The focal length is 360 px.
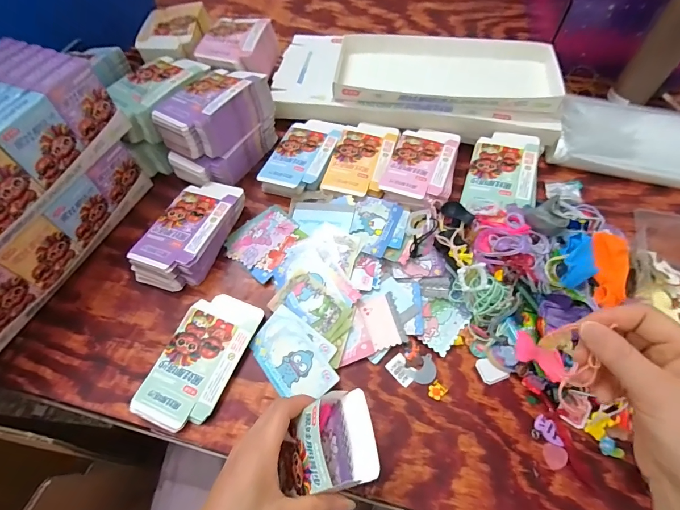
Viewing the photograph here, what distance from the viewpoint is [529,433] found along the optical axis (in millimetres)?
373

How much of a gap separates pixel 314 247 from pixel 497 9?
2.271 feet

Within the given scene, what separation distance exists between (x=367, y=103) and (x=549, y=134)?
0.27 metres

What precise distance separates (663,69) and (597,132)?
0.11 metres

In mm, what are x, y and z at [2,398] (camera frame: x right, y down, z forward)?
(-861, 366, 915)

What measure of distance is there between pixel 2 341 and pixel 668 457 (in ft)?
2.01

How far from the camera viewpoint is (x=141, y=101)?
487 mm

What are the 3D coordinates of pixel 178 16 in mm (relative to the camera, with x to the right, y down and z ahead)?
(-267, -394, 593)

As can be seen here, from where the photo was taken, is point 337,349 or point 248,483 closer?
point 248,483

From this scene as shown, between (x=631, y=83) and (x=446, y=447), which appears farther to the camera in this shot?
(x=631, y=83)

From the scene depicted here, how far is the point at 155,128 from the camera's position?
0.50 metres

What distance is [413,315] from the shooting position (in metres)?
0.42

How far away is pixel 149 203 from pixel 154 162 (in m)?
0.06

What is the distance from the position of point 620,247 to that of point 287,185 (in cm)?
41.2

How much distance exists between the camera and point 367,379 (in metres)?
0.40

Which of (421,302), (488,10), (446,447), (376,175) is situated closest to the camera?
(446,447)

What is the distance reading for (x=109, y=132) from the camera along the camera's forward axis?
44.0 cm

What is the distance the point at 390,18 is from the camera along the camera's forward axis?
768 millimetres

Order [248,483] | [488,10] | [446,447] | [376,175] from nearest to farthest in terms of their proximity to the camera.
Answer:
[248,483]
[446,447]
[376,175]
[488,10]

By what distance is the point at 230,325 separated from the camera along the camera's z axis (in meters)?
0.42

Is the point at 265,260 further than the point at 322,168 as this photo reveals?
No

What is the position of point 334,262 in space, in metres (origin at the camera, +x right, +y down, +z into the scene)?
(-0.007, 0.009, 0.446)

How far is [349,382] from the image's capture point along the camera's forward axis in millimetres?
399
